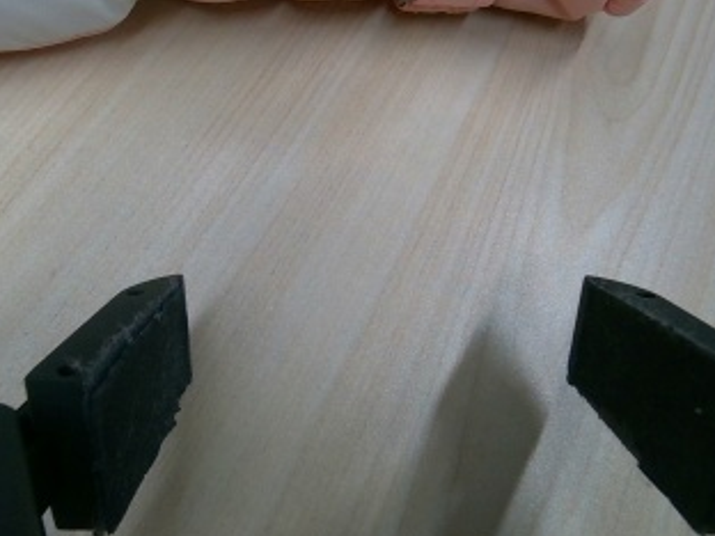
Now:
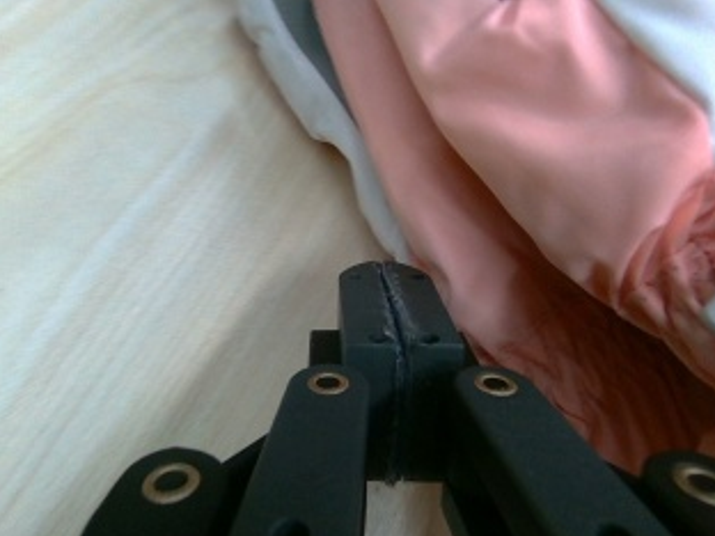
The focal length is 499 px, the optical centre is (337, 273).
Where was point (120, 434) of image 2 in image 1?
out of view
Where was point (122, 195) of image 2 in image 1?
out of view
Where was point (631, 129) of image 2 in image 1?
out of view
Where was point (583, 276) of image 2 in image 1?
out of view
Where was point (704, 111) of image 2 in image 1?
out of view
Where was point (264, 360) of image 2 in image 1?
[135, 115]
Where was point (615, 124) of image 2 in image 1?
out of view
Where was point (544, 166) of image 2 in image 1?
out of view
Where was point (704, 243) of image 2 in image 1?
out of view
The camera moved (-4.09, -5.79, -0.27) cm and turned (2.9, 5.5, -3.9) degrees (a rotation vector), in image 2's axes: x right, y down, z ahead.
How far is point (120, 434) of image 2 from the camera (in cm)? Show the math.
Match in image 1: out of view, so can't triangulate
Depth ≈ 10.8 cm
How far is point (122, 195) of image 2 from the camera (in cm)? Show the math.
Match in image 1: out of view, so can't triangulate
Depth ≈ 12.8 cm
